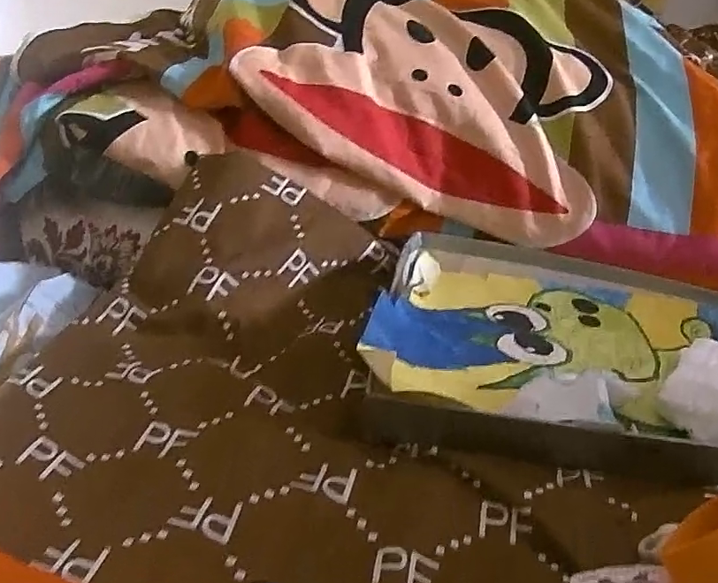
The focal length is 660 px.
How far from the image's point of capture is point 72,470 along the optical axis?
32.4 cm

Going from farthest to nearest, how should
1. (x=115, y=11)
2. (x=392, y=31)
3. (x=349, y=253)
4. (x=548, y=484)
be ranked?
1. (x=115, y=11)
2. (x=392, y=31)
3. (x=349, y=253)
4. (x=548, y=484)

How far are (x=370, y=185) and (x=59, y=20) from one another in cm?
135.7

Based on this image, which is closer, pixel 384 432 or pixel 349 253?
pixel 384 432

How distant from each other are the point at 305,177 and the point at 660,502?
0.394 metres

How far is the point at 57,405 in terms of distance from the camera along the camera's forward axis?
36.8 centimetres

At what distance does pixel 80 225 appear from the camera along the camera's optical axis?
0.622 meters

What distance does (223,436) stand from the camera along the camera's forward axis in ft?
1.229

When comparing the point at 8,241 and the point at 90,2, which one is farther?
the point at 90,2

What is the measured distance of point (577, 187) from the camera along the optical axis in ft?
1.936

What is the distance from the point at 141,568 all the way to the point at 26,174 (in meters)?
0.480

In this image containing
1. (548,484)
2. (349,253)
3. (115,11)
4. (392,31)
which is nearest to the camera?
(548,484)

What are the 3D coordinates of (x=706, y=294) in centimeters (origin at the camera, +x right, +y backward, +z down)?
(33.2, -57.8, -0.7)

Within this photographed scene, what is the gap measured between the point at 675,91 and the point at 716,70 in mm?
275

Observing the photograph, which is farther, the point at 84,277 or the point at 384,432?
the point at 84,277

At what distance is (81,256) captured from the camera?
61.6cm

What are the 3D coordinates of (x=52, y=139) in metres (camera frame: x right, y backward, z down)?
(-0.302, -0.585, -0.158)

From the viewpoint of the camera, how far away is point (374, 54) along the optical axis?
61.0cm

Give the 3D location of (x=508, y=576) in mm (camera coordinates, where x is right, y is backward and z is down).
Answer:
(71, -296, 139)

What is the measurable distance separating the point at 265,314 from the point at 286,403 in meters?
0.106

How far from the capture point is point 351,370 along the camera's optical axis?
0.462 meters

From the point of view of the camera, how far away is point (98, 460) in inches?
13.24

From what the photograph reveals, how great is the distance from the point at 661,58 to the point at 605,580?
1.976 ft
